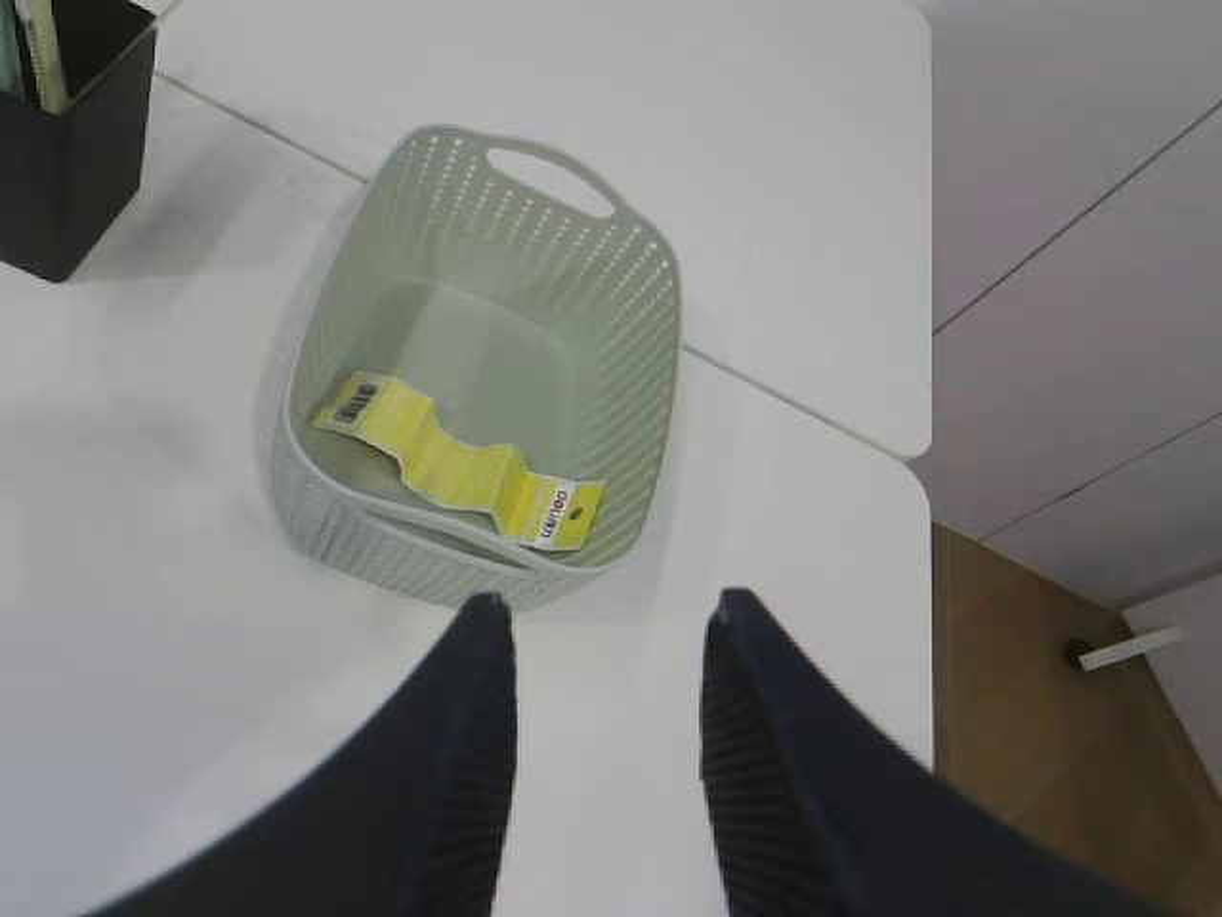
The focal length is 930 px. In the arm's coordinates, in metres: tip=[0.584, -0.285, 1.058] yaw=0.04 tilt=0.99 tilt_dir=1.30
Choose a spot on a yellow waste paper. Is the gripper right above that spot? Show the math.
Yellow waste paper: at (541, 511)
Spot straight below the gripper: (264, 829)
Gap right in the picture ≈ 0.104 m
Gap up in the picture ≈ 0.142 m
Picture right, in the arm's axes = (cos(yaw), sin(yaw)) = (cos(0.04), sin(0.04)) = (0.999, 0.040)
Picture up, in the arm's axes = (-sin(yaw), cos(yaw)) = (-0.040, 0.999)
Move = gap right · picture right + gap up · picture up = 0.104 · (0.999, 0.040) + 0.142 · (-0.040, 0.999) = (0.098, 0.146) m
Goal = tip + move = (0.584, -0.285) + (0.098, 0.146) = (0.682, -0.139) m
Distance to move = √(0.098² + 0.146²) = 0.176 m
Lined up (within 0.02 m)? 0.176 ≥ 0.02, so no
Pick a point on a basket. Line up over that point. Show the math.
Basket: at (524, 306)
Spot straight below the gripper: (264, 829)
Gap right in the picture ≈ 0.097 m
Gap up in the picture ≈ 0.266 m
Picture right, in the arm's axes = (cos(yaw), sin(yaw)) = (cos(0.04), sin(0.04)) = (0.999, 0.040)
Picture up, in the arm's axes = (-sin(yaw), cos(yaw)) = (-0.040, 0.999)
Move = gap right · picture right + gap up · picture up = 0.097 · (0.999, 0.040) + 0.266 · (-0.040, 0.999) = (0.086, 0.270) m
Goal = tip + move = (0.584, -0.285) + (0.086, 0.270) = (0.670, -0.015) m
Distance to move = √(0.086² + 0.270²) = 0.283 m
Lined up before the move (within 0.02 m)? 0.283 ≥ 0.02, so no
